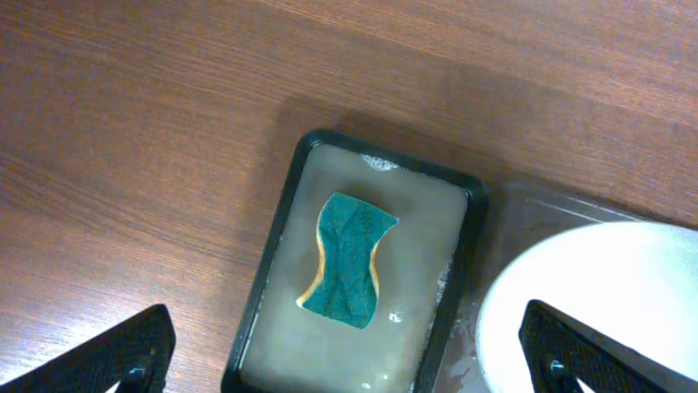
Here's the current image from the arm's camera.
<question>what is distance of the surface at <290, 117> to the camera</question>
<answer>Depth: 14.7 inches.</answer>
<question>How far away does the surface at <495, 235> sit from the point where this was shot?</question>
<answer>It's roughly 14.6 inches from the lens.</answer>
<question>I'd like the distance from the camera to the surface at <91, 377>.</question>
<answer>It's 2.6 inches away.</answer>
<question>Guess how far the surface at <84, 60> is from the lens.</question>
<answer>It's about 14.5 inches away.</answer>
